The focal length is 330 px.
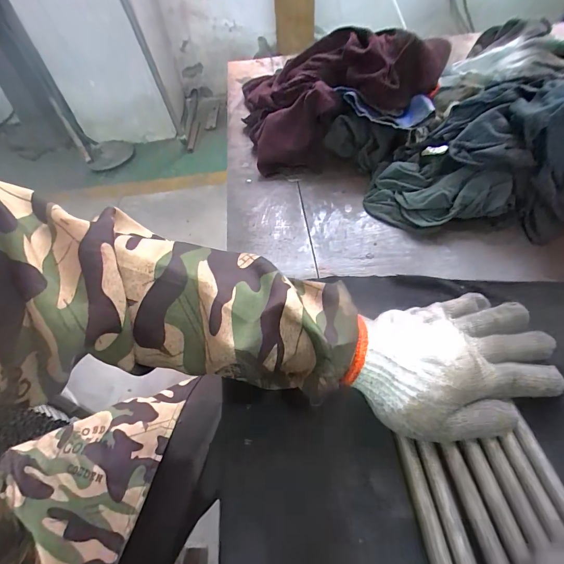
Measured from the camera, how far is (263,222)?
435mm

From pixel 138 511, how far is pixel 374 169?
50.3cm

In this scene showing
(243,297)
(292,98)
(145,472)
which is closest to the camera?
(243,297)

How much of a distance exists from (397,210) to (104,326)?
355 millimetres

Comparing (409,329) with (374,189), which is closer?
(409,329)

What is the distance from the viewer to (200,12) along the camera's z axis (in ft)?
5.554

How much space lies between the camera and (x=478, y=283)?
0.352 m

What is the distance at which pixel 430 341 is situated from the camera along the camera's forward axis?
0.858 feet

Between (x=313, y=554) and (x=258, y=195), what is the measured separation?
400mm

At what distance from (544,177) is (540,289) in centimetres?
14.0

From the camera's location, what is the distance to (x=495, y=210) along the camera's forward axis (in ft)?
1.301

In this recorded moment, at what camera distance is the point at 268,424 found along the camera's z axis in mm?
277

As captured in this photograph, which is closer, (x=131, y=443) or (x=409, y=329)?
(x=409, y=329)

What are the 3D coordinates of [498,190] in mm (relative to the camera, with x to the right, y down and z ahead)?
(258, -109, 392)

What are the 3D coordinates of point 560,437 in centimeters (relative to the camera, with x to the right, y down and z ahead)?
(23.2, 12.9, 27.4)

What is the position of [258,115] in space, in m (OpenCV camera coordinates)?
(-0.039, -0.282, 0.558)

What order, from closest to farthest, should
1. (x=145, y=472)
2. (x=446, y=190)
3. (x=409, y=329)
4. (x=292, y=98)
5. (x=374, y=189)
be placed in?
(x=409, y=329), (x=145, y=472), (x=446, y=190), (x=374, y=189), (x=292, y=98)

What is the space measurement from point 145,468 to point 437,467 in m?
0.286

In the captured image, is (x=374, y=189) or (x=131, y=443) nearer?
(x=131, y=443)

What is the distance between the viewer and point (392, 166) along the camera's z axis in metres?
0.445

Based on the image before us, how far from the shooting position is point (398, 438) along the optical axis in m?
0.250

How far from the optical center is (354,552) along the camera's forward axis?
22.5cm

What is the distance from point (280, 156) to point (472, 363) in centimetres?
40.2
